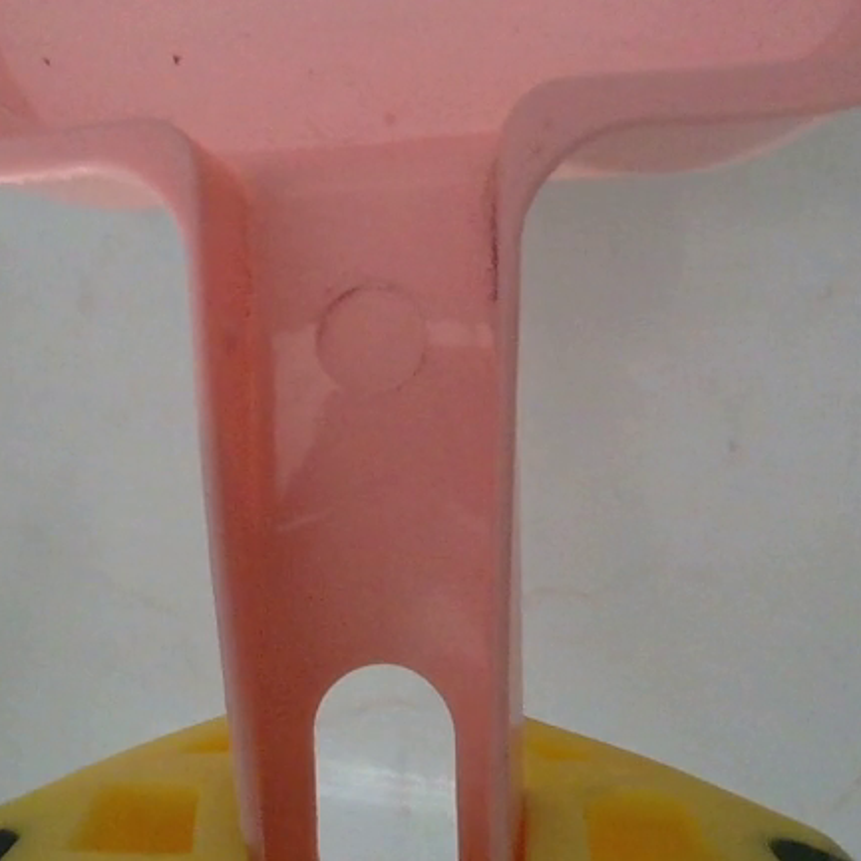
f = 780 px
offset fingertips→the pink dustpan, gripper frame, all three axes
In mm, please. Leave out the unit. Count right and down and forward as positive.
(4, -68, 36)
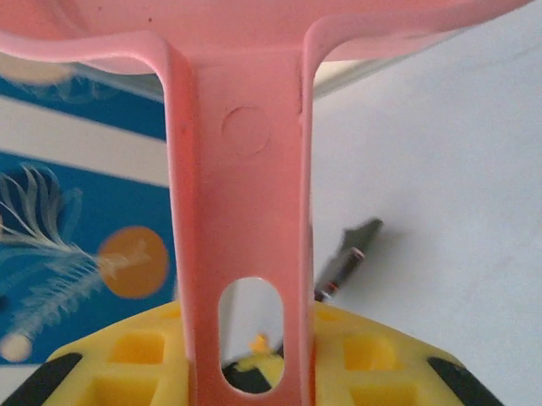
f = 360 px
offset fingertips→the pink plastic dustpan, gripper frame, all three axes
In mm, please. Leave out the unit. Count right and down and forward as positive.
(-5, -64, 37)
